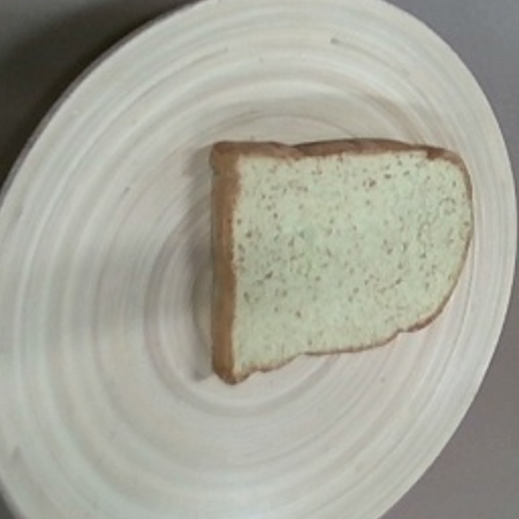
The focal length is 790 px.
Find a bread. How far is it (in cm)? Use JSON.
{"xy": [341, 238], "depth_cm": 38.0}
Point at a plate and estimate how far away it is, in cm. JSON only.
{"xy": [165, 479], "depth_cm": 38.4}
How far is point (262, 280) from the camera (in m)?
0.36
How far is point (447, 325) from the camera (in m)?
0.46
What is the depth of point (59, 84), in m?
0.32
